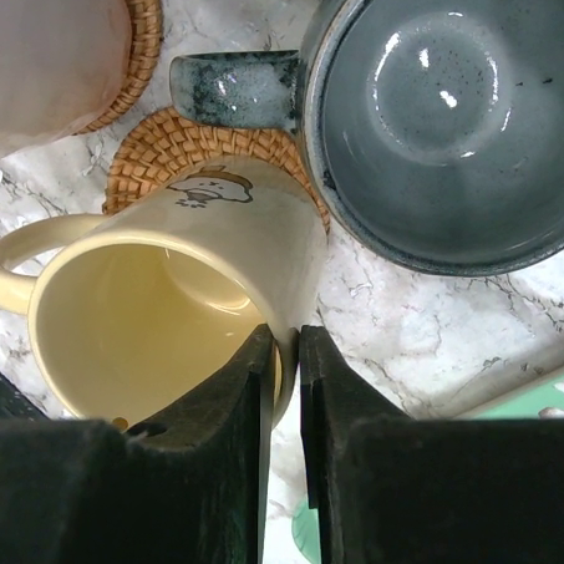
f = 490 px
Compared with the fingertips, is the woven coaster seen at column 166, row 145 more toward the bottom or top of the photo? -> top
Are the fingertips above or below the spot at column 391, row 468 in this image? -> above
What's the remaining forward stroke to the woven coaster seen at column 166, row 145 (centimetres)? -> 10 cm
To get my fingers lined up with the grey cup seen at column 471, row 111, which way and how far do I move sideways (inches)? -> right by 3 in
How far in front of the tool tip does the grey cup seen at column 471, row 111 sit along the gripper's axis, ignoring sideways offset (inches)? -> 3 in
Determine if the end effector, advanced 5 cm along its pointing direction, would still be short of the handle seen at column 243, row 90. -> no
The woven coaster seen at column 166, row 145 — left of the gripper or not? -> yes
